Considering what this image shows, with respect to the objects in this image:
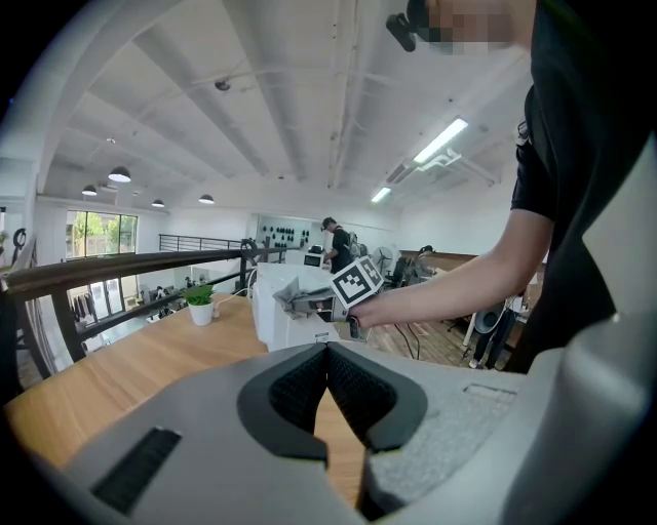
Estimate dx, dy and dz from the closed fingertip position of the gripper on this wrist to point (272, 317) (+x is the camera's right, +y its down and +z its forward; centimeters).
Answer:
(-14.7, 8.2, 25.8)

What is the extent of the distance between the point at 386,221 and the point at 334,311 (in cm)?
568.3

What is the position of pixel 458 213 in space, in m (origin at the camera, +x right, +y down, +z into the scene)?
(2.993, -1.154, 2.875)

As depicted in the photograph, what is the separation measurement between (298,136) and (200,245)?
16.781ft

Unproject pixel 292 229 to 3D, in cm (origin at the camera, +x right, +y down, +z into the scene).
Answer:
(-131.5, -127.3, 554.9)

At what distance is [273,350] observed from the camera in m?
0.380

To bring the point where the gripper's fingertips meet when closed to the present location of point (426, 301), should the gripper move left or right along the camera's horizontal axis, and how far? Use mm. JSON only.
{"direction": "right", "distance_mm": 159}

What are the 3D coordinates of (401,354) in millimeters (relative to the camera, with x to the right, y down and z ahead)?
(904, 1111, 1647)

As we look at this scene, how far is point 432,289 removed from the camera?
237 millimetres

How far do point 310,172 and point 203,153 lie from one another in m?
3.371

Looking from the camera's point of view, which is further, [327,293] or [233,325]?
[233,325]

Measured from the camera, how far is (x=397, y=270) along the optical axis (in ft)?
15.952

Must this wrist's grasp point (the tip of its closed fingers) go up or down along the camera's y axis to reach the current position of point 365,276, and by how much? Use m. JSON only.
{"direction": "up", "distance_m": 0.032}

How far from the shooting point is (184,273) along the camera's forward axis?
414.2cm

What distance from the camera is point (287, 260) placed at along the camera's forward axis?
2519 millimetres

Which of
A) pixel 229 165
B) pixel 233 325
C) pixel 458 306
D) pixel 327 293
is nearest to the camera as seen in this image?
pixel 458 306

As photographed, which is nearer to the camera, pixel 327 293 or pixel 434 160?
pixel 327 293

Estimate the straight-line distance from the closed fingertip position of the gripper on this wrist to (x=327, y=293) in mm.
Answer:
208

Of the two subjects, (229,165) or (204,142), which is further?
(229,165)

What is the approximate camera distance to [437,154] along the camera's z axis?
1881mm

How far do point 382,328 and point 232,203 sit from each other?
612.8 centimetres

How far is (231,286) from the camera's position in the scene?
337.8cm

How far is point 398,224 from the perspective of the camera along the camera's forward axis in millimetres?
5348

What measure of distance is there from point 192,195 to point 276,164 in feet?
12.356

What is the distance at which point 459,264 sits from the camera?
279.5cm

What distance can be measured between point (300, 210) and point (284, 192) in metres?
0.890

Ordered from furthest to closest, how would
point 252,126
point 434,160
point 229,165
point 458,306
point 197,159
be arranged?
point 229,165 > point 197,159 > point 252,126 > point 434,160 > point 458,306
